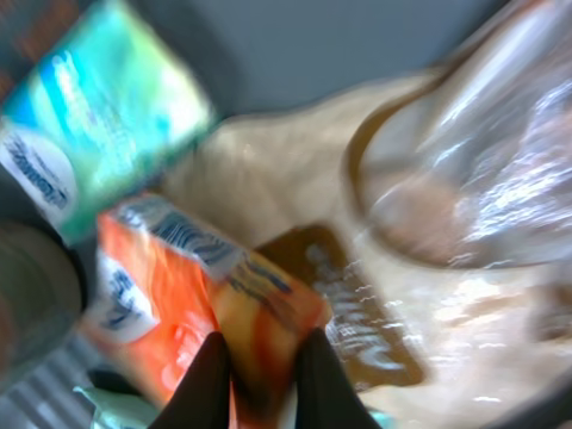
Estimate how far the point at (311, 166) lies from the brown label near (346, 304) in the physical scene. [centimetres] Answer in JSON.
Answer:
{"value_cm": 5.0}
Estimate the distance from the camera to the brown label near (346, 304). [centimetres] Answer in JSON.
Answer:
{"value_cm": 13.9}
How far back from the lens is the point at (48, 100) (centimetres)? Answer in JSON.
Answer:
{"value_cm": 12.8}
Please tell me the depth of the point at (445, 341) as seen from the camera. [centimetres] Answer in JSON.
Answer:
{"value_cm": 13.9}
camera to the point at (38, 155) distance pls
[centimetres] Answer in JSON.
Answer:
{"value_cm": 13.2}
